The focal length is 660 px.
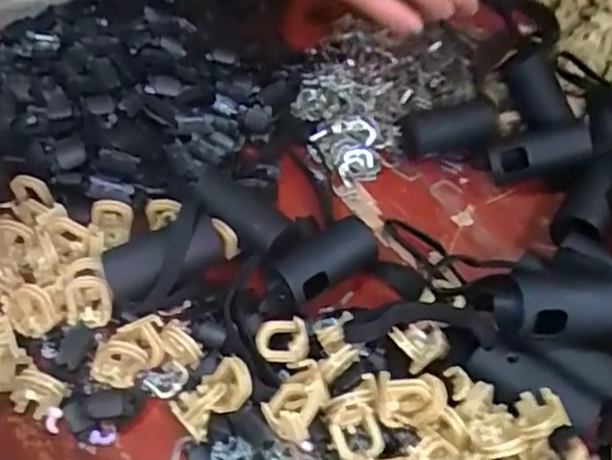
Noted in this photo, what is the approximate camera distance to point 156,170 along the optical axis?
1.299ft

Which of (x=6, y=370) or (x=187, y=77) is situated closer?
(x=6, y=370)

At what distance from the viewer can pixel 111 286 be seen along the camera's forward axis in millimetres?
341

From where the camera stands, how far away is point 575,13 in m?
0.526

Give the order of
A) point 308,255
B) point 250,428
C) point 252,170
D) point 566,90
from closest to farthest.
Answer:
1. point 250,428
2. point 308,255
3. point 252,170
4. point 566,90

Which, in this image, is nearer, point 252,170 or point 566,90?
point 252,170

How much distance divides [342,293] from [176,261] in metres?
0.094

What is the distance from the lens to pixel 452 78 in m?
0.470

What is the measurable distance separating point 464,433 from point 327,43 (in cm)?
31.7

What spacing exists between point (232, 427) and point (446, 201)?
20.3 centimetres

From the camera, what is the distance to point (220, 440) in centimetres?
30.6

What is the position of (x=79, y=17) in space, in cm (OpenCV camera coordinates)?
(-16.2, -15.2, 47.0)

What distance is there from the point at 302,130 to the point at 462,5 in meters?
0.128

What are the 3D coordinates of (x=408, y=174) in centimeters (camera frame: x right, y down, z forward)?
(6.8, -3.7, 43.5)

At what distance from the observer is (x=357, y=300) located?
0.374 meters

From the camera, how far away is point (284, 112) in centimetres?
44.9

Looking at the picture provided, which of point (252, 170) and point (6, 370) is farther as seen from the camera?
point (252, 170)

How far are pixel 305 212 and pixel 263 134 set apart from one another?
0.064m

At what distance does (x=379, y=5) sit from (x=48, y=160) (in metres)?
0.213

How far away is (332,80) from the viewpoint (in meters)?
0.466

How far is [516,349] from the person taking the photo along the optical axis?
31.8 centimetres

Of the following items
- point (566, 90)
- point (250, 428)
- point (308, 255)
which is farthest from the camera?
point (566, 90)

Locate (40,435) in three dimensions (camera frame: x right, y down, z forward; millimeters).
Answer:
(-126, 97, 311)
